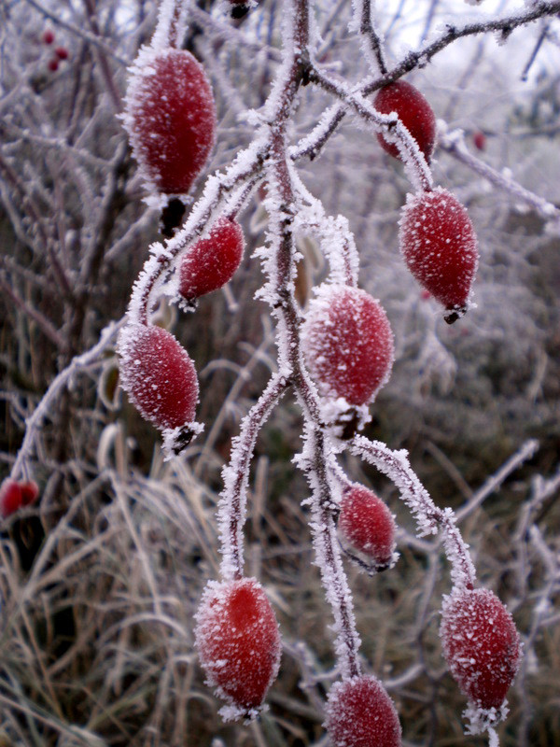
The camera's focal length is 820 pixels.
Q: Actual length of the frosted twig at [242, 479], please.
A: It's about 2.9 cm long.
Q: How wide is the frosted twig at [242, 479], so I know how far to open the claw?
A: Probably around 0.4 cm.
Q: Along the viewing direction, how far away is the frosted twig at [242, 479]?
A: Estimated at 11.2 cm.
